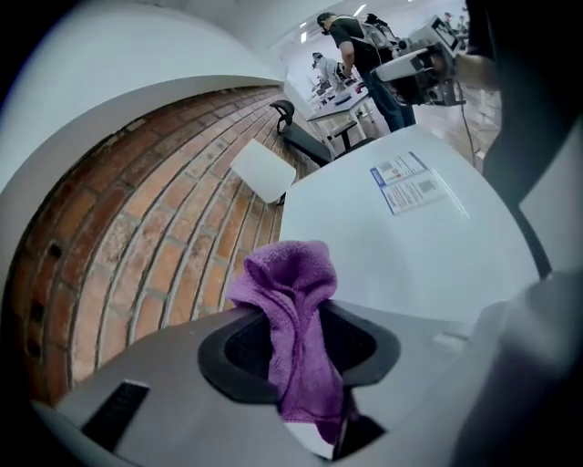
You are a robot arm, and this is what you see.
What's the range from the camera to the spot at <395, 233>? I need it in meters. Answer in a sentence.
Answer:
By my estimate, the spot at <395, 233> is 0.121 m from the camera.
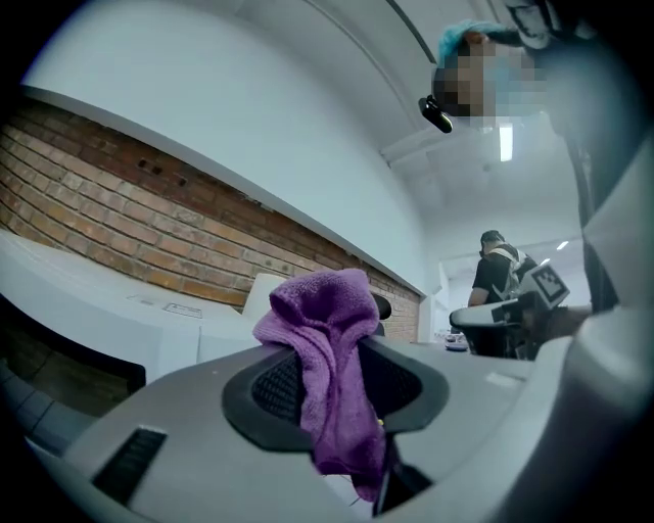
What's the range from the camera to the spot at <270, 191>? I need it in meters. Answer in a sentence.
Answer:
By my estimate, the spot at <270, 191> is 0.543 m from the camera.
